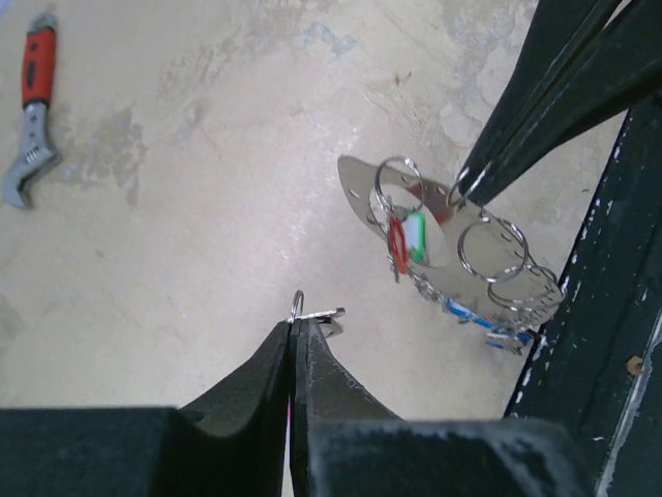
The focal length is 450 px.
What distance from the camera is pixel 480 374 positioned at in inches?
12.34

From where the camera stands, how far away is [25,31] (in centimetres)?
53.5

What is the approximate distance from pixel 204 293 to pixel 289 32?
26.8cm

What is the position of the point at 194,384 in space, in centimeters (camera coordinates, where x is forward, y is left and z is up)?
(35.6, 11.0, -11.0)

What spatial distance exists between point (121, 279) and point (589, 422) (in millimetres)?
386

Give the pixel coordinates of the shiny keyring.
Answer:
(445, 250)

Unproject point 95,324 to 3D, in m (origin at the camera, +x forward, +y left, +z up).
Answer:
(0.393, 0.212, -0.068)

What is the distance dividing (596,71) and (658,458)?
27.8 cm

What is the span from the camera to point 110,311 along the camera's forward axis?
0.394 m

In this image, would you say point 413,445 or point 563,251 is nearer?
point 413,445

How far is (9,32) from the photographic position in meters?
0.541

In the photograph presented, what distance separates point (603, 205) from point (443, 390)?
0.586 feet

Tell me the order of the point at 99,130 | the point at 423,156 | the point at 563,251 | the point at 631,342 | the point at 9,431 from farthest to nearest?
the point at 99,130 → the point at 423,156 → the point at 563,251 → the point at 631,342 → the point at 9,431

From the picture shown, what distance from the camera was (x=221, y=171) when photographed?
0.410 metres

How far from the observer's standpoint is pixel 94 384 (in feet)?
1.234

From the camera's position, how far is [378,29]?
1.369 ft

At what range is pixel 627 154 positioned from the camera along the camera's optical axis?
0.333 metres

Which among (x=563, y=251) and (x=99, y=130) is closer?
(x=563, y=251)
